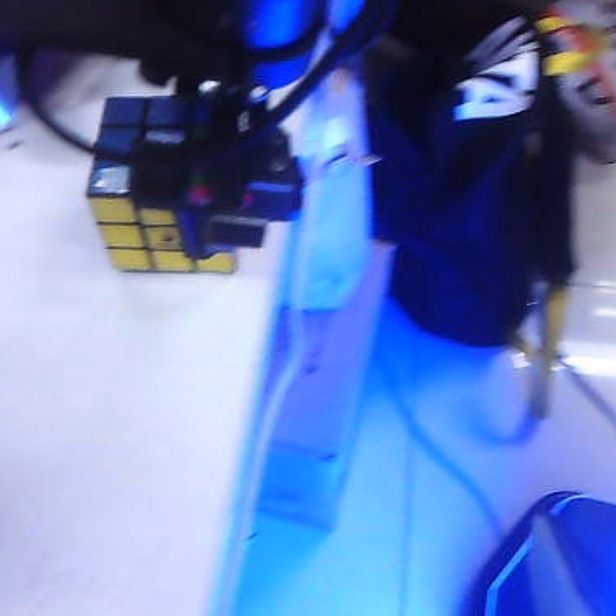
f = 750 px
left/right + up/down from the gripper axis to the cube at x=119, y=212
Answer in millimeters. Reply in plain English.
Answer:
It's 74 millimeters left and 68 millimeters down in the gripper's frame.
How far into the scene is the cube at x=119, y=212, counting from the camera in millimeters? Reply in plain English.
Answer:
Looks like 311 millimeters.
